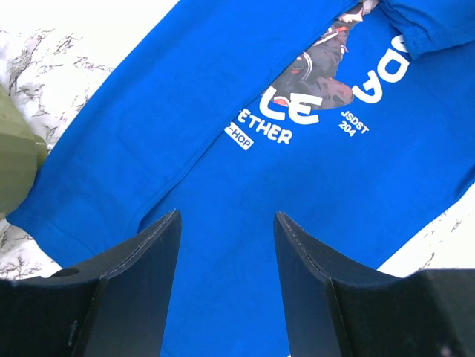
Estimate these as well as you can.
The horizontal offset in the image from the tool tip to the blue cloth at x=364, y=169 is 13.2 cm right.
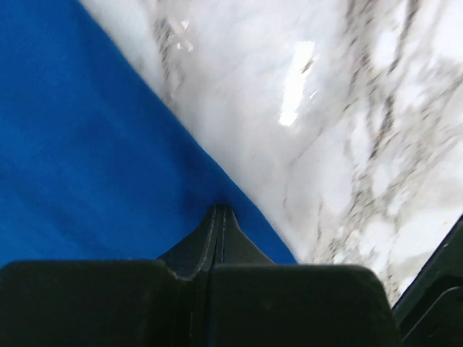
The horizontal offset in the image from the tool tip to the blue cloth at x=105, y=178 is 5.7 cm left.
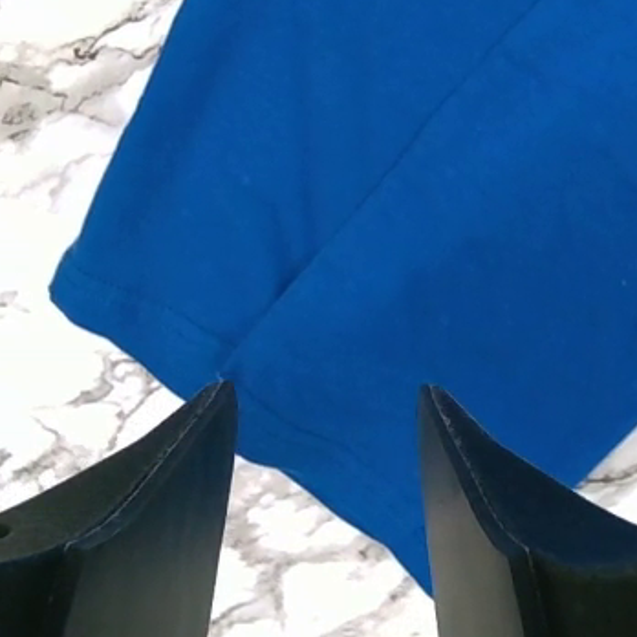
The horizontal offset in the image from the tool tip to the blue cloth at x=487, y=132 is 4.9 cm right.
